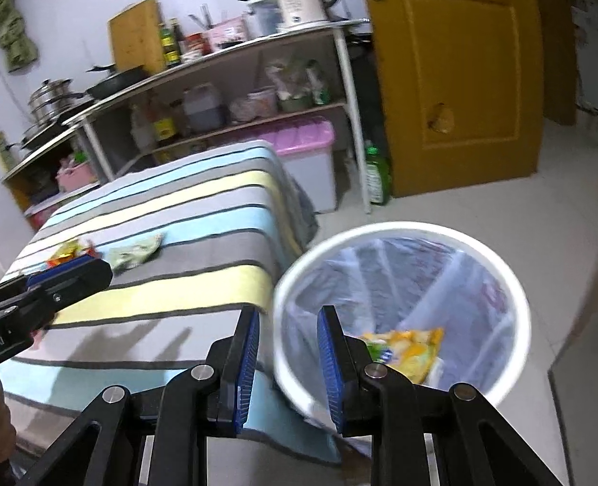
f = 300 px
What's the as-the-crow-flies distance from the white bin located at (523, 299) to the spot at pixel (452, 297)?
approx. 10.9 centimeters
delta depth the spot at pixel (512, 182) vs the white bin located at (523, 299)?
approx. 91.7 centimeters
Tell me if the spot at pixel (229, 325) is beyond 10 centimeters from the camera. Return a boolean.
true
What's the z-distance of the spot at pixel (452, 297) from the camera?
approx. 31.2 centimeters
Distance of the spot at pixel (77, 169) relative to the spot at pixel (516, 401)?
approx. 166.6 centimeters
What's the camera's distance to the spot at pixel (439, 23)?
approx. 74.5 centimeters
Judge whether the spot at pixel (77, 169) lies more than 200 centimeters away from the camera. Return a boolean.
false
Please tell me the depth of the spot at pixel (85, 440) as seen from the camera.
approx. 4.5 centimeters
